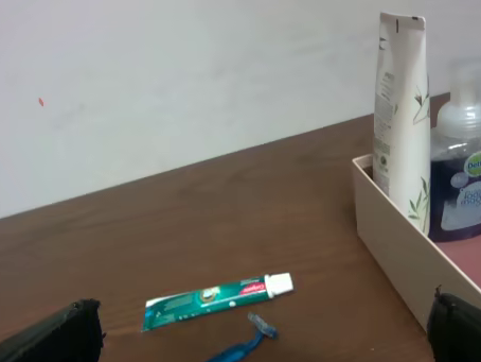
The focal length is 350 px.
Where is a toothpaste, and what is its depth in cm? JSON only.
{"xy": [218, 297], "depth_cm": 31.7}
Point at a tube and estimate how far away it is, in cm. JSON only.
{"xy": [401, 117], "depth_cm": 24.2}
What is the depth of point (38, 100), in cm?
51.6
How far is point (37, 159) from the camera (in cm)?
55.7
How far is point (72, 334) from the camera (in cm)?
8.1
